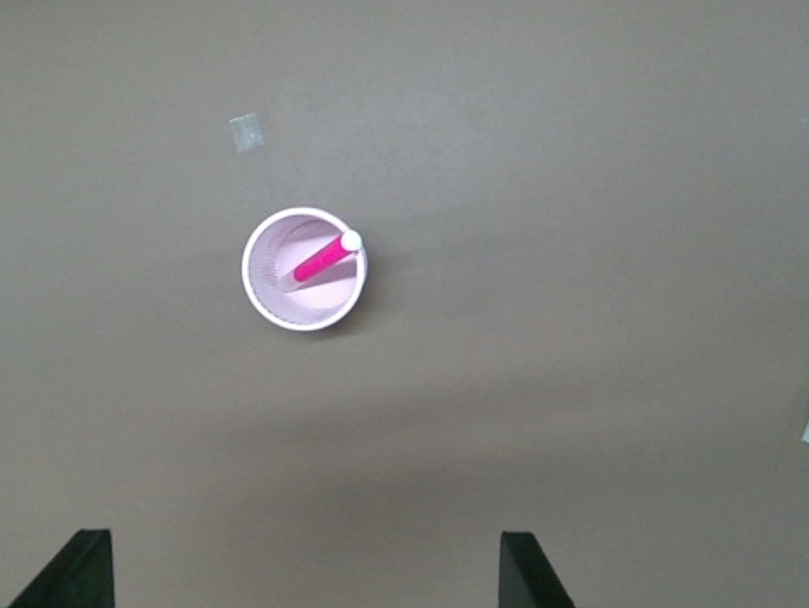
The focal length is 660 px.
**How far off is the pink marker from the hand's fingertips? [centimeters]**
31.7

